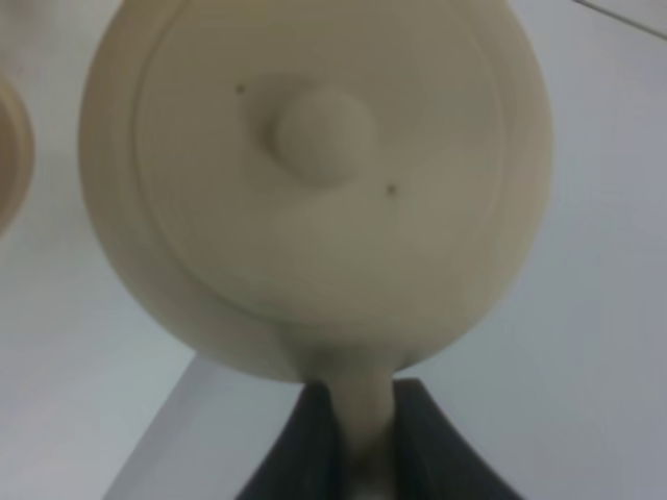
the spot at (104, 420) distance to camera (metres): 0.312
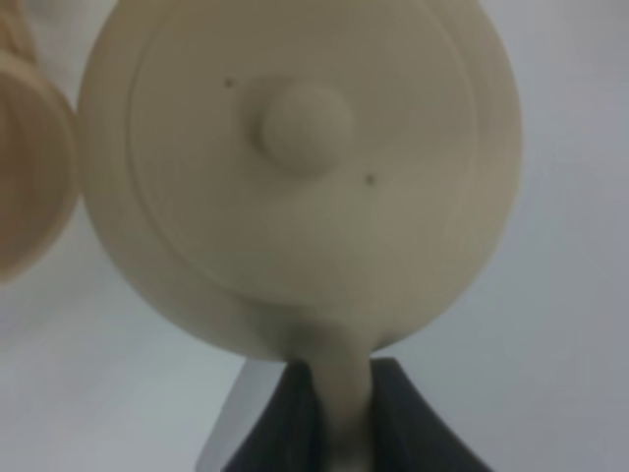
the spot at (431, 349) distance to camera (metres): 0.328
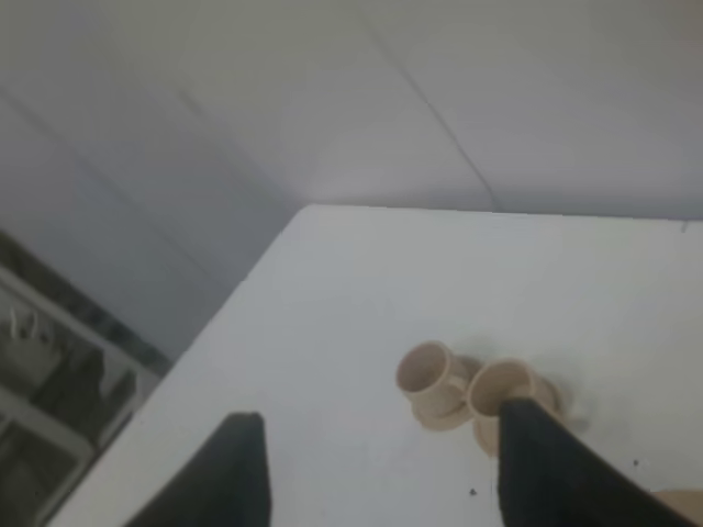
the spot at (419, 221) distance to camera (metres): 0.804
